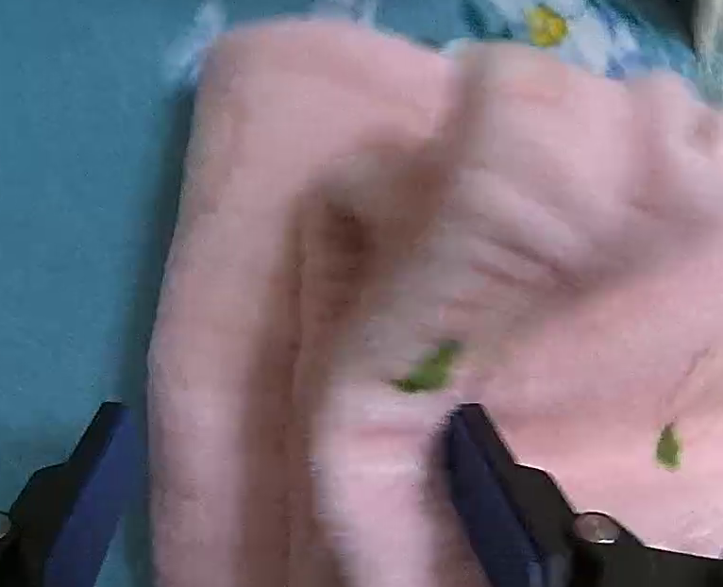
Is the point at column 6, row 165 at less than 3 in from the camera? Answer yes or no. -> no
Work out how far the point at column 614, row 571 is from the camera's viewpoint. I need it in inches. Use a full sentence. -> Looking through the camera, the point at column 614, row 571 is about 2.8 in away.
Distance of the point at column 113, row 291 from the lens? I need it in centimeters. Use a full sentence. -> In camera coordinates, the point at column 113, row 291 has a depth of 15.3 cm.
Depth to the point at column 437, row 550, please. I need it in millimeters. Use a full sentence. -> The z-distance from the camera to the point at column 437, row 550 is 108 mm.
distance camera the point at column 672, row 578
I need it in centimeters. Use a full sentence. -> Looking through the camera, the point at column 672, row 578 is about 7.6 cm away.
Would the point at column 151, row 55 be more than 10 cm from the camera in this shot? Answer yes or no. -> yes
